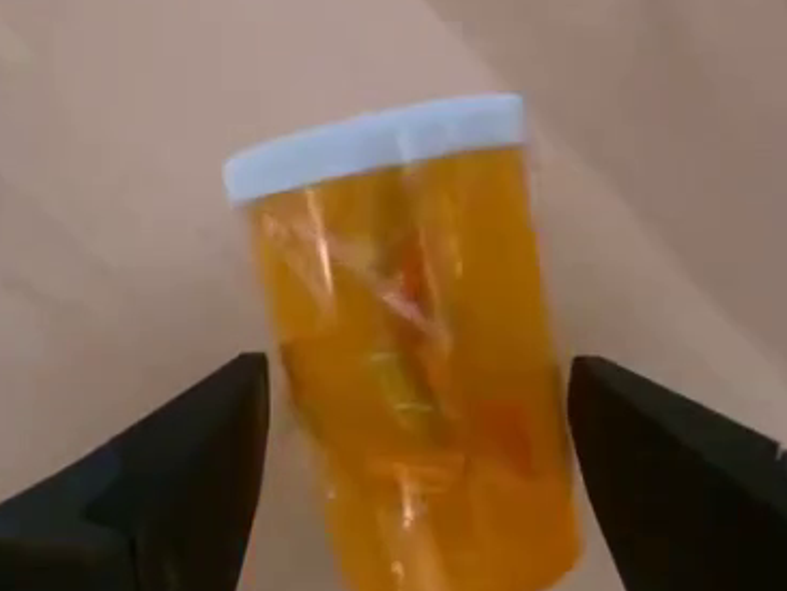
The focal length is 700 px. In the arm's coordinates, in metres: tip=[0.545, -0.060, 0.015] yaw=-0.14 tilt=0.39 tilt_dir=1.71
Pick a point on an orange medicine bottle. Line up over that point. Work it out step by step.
Orange medicine bottle: at (411, 357)
Where the gripper would land: (427, 390)
Offset right in the image ≈ -0.002 m
Offset up in the image ≈ 0.007 m
Image right, in the arm's axes = (cos(yaw), sin(yaw)) = (cos(-0.14), sin(-0.14)) = (0.990, -0.140)
Image up, in the arm's axes = (-sin(yaw), cos(yaw)) = (0.140, 0.990)
Move = offset right × image right + offset up × image up = -0.002 × (0.990, -0.140) + 0.007 × (0.140, 0.990) = (-0.001, 0.007) m
Target = tip + move = (0.545, -0.060) + (-0.001, 0.007) = (0.544, -0.053) m
Length of the move = √((-0.001)² + 0.007²) = 0.007 m
Lined up to begin with (within 0.02 m)? 0.007 < 0.02, so yes
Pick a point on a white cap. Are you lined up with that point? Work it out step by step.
White cap: at (370, 140)
Where the gripper would land: (427, 390)
Offset right in the image ≈ -0.007 m
Offset up in the image ≈ 0.035 m
Image right, in the arm's axes = (cos(yaw), sin(yaw)) = (cos(-0.14), sin(-0.14)) = (0.990, -0.140)
Image up, in the arm's axes = (-sin(yaw), cos(yaw)) = (0.140, 0.990)
Move = offset right × image right + offset up × image up = -0.007 × (0.990, -0.140) + 0.035 × (0.140, 0.990) = (-0.002, 0.036) m
Target = tip + move = (0.545, -0.060) + (-0.002, 0.036) = (0.543, -0.024) m
Length of the move = √((-0.002)² + 0.036²) = 0.036 m
Lined up (within 0.02 m)? 0.036 ≥ 0.02, so no
